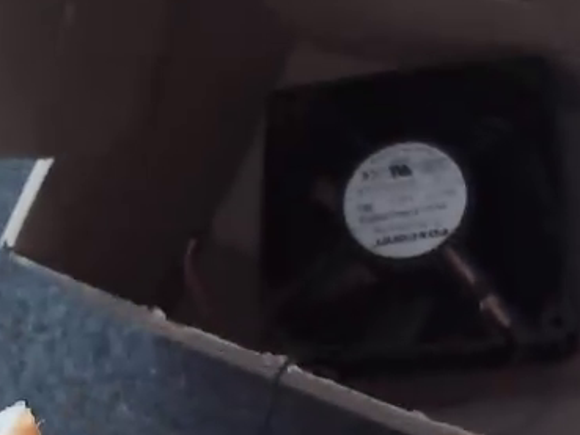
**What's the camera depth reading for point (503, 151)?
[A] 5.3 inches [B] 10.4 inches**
B

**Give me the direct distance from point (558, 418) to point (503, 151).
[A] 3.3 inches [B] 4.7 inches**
A

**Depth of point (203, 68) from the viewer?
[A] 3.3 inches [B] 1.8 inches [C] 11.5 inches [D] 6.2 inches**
C

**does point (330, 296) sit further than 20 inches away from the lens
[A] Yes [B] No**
B

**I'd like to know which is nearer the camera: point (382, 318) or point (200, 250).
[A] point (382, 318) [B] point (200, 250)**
A

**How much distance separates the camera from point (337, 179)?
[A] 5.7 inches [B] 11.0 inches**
B

